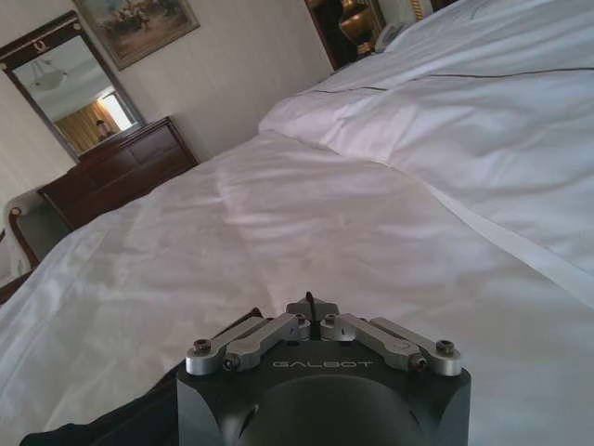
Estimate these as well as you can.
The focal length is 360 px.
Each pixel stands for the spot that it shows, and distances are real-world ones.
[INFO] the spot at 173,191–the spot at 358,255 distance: 98.1 centimetres
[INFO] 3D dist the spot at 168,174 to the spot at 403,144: 282.8 centimetres
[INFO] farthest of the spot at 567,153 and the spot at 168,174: the spot at 168,174
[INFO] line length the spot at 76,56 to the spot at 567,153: 362.6 centimetres
